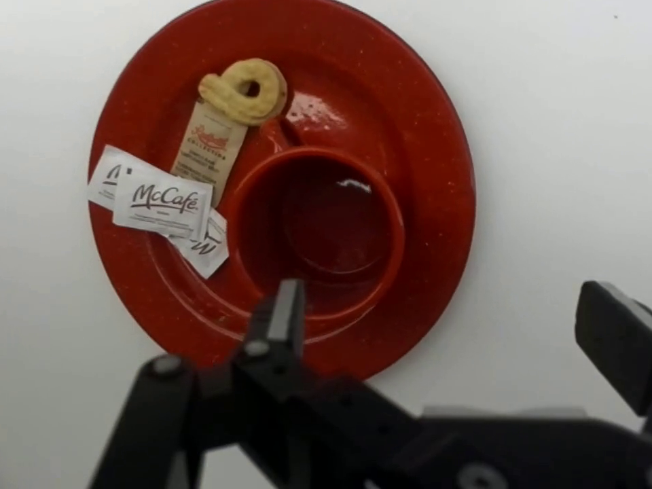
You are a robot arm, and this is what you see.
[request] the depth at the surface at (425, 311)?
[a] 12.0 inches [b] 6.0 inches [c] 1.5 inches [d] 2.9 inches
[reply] [a]
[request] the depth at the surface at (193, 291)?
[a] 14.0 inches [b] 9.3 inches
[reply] [a]
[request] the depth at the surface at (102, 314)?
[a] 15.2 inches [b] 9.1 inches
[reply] [a]
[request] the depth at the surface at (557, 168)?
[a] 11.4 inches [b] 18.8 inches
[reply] [a]
